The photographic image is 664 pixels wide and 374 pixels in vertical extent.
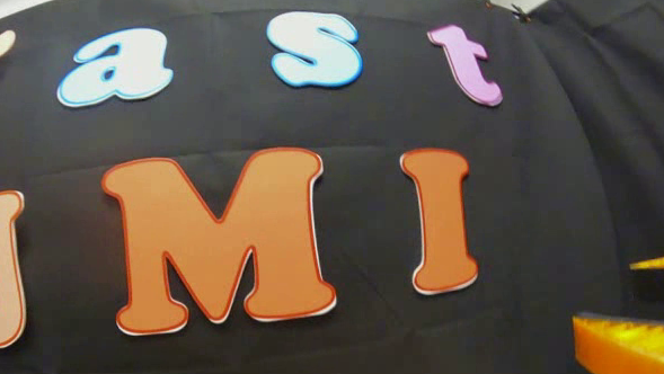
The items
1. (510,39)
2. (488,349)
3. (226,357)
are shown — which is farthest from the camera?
(510,39)

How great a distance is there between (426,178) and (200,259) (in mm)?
415

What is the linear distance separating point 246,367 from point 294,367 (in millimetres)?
78

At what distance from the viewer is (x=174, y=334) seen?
17.17 inches

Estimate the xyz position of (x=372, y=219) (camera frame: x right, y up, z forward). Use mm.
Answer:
(67, -58, 582)

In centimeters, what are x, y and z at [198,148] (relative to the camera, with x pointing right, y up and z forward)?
(-20.3, 7.5, 52.7)

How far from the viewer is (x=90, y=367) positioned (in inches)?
14.58

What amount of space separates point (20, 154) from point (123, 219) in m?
0.244

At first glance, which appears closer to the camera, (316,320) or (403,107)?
(316,320)

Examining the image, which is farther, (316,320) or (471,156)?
(471,156)

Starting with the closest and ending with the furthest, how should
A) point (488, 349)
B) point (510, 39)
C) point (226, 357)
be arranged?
point (226, 357)
point (488, 349)
point (510, 39)

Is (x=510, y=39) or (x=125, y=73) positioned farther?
(x=510, y=39)

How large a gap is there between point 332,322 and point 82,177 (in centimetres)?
47.2

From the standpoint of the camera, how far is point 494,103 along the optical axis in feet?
2.532

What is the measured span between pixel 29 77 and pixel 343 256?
70.9 centimetres

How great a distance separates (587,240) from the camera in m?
0.737

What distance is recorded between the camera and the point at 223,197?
51.4 cm

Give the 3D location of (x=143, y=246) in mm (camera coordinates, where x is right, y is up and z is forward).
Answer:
(-269, -87, 454)

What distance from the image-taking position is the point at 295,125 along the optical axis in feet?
1.932

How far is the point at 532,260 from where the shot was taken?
2.213ft

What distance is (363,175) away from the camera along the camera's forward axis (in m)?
0.600

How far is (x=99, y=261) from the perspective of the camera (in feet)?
1.395

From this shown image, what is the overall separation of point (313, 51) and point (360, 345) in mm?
618
